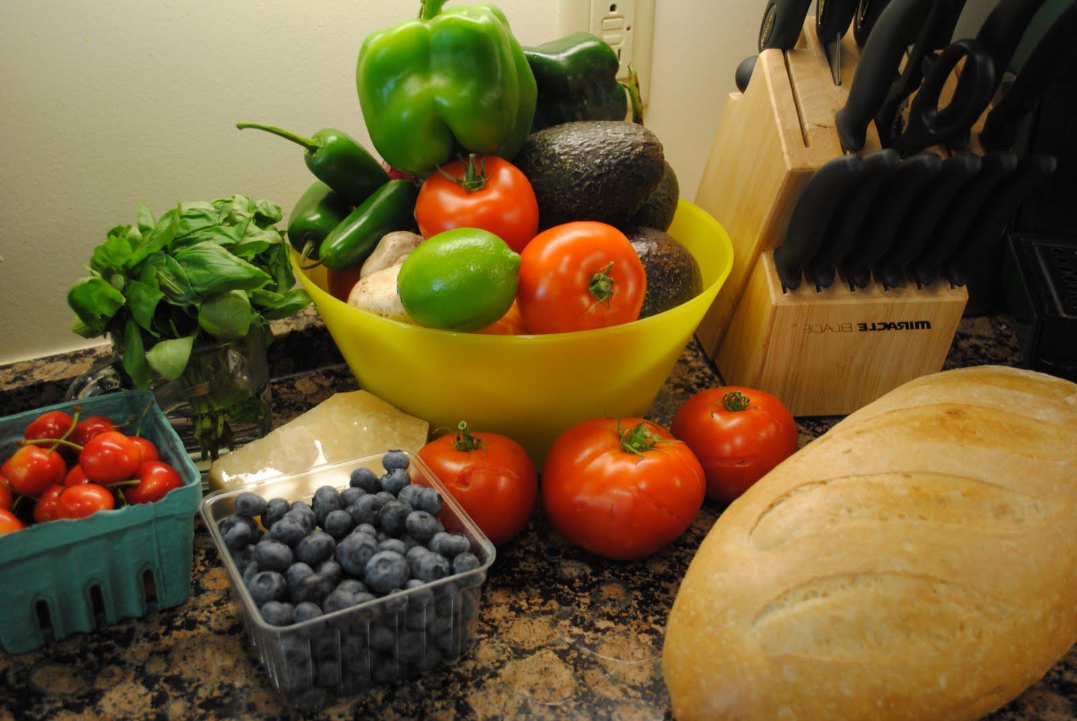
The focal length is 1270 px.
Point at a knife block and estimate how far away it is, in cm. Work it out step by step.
Pixel: (757, 217)
Edges: (760, 55), (845, 410)
Span in pixels = √((845 − 760)² + (410 − 55)²) = 365 px
Actual span ≈ 22.5 cm
Depth = focal length × actual span ÷ span in pixels = 1270 × 22.5 ÷ 365 = 78.3 cm
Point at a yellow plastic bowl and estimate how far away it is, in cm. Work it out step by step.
Pixel: (525, 362)
Edges: (357, 378), (692, 330)
Span in pixels = √((692 − 357)² + (378 − 330)²) = 338 px
Actual span ≈ 19.1 cm
Depth = focal length × actual span ÷ span in pixels = 1270 × 19.1 ÷ 338 = 71.8 cm
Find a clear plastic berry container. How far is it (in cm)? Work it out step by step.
Pixel: (361, 626)
Edges: (231, 590), (477, 618)
Span in pixels = √((477 − 231)² + (618 − 590)²) = 248 px
Actual span ≈ 11.5 cm
Depth = focal length × actual span ÷ span in pixels = 1270 × 11.5 ÷ 248 = 58.9 cm
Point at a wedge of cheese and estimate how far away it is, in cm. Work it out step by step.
Pixel: (321, 439)
Edges: (209, 472), (425, 421)
Span in pixels = √((425 − 209)² + (472 − 421)²) = 222 px
Actual span ≈ 12.4 cm
Depth = focal length × actual span ÷ span in pixels = 1270 × 12.4 ÷ 222 = 70.9 cm
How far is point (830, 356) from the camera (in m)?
0.786
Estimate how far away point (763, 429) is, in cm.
71.9
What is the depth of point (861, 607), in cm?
56.0
